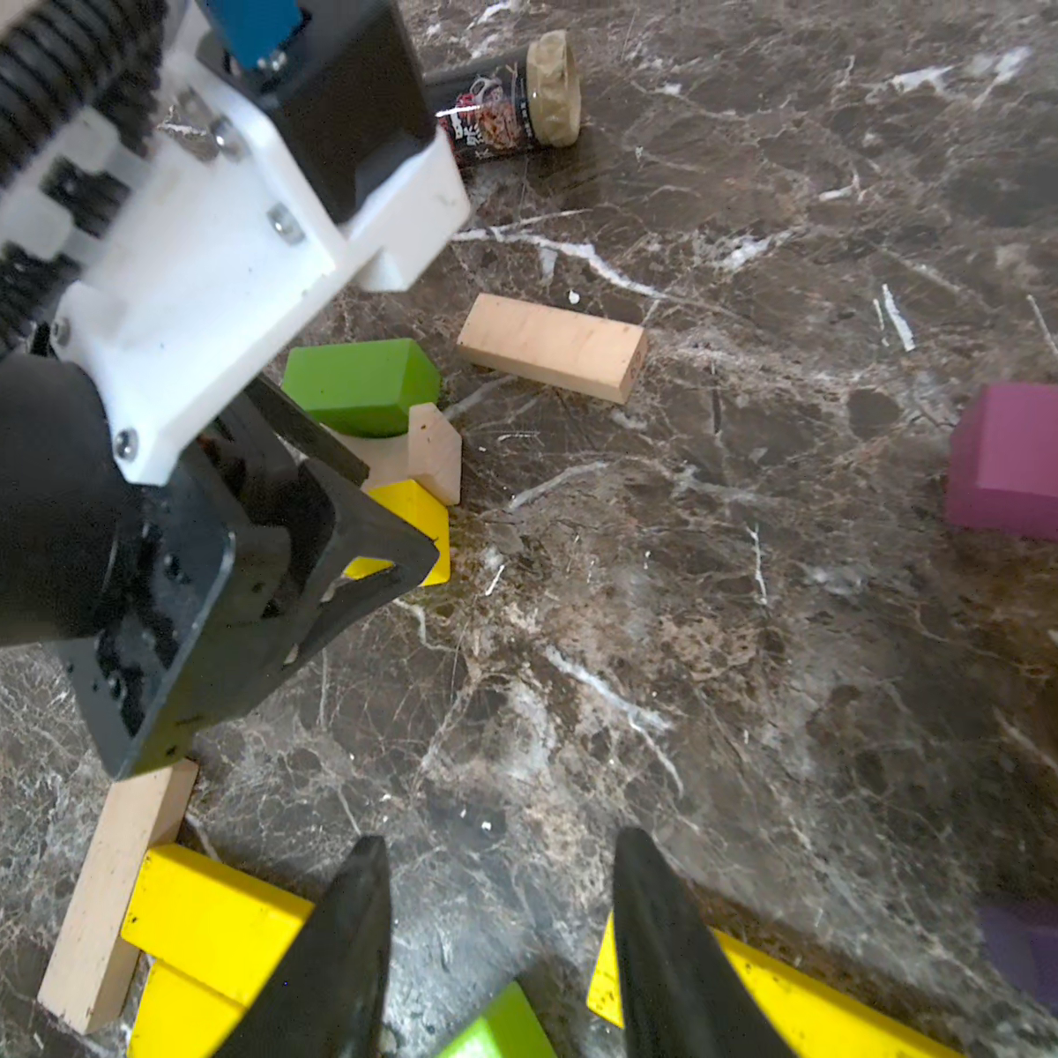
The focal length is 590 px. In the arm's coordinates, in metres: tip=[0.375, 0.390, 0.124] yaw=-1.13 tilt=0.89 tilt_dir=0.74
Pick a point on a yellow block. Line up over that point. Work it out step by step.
Yellow block: at (823, 1023)
Going straight down, the gripper lands at: (616, 819)
Gap right in the picture ≈ 0.051 m
Gap up in the picture ≈ -0.040 m
Picture right, in the arm's axes = (cos(yaw), sin(yaw)) = (cos(-1.13), sin(-1.13)) = (0.427, -0.904)
Picture up, in the arm's axes = (-sin(yaw), cos(yaw)) = (0.904, 0.427)
Move = gap right * picture right + gap up * picture up = 0.051 * (0.427, -0.904) + (-0.040) * (0.904, 0.427) = (-0.014, -0.063) m
Goal = tip + move = (0.375, 0.390) + (-0.014, -0.063) = (0.361, 0.327) m
Length of the move = sqrt((-0.014)^2 + (-0.063)^2) = 0.065 m
Lined up to begin with (within 0.02 m)? 0.065 >= 0.02, so no
